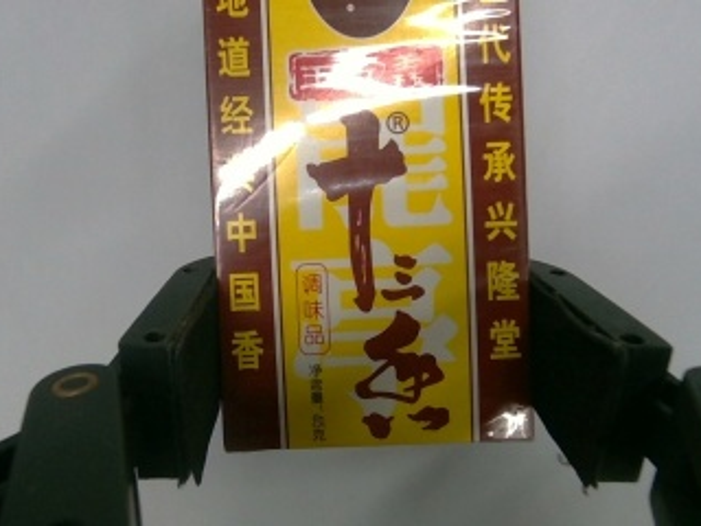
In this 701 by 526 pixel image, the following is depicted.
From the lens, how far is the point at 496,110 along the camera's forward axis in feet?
0.274

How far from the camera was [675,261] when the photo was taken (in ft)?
0.411

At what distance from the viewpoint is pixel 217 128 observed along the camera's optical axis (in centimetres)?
8.1

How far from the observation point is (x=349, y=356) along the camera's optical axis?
0.081 meters

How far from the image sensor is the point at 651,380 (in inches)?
2.54

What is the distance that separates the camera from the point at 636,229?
0.412 feet

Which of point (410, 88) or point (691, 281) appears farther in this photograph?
point (691, 281)

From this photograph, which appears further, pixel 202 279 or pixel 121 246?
pixel 121 246

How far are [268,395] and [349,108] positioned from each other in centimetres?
5.1

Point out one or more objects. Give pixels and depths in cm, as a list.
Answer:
- yellow-and-maroon seasoning box (369,220): 8.1 cm

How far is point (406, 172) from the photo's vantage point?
8.2 centimetres

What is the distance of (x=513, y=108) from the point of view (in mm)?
84

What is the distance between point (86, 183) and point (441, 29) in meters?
0.107

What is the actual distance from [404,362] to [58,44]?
0.444 feet

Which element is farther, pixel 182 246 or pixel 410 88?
pixel 182 246

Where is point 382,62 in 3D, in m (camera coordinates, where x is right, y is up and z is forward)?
(0.005, 0.035, 0.083)

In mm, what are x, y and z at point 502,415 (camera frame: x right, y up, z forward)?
(26, -26, 83)
